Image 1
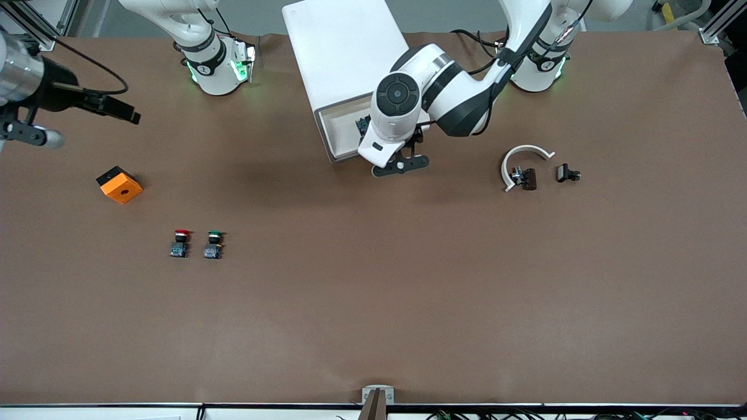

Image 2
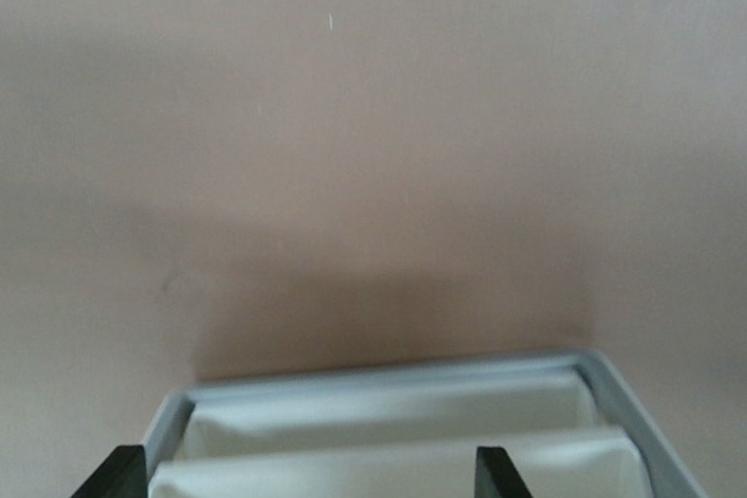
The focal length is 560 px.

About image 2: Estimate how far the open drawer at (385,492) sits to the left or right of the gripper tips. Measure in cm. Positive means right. 3.1
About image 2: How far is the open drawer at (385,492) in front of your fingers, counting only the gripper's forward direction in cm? 12.5
